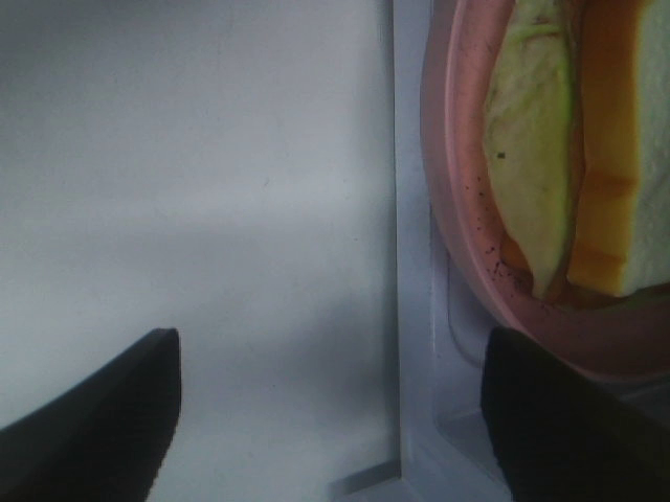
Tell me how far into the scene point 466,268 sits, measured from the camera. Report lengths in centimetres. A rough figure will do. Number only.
19
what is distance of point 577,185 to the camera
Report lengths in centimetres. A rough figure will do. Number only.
19
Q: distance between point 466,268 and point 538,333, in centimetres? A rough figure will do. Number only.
4
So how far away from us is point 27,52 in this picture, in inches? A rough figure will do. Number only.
8
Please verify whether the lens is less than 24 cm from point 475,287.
Yes.
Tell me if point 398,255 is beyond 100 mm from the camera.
Yes.
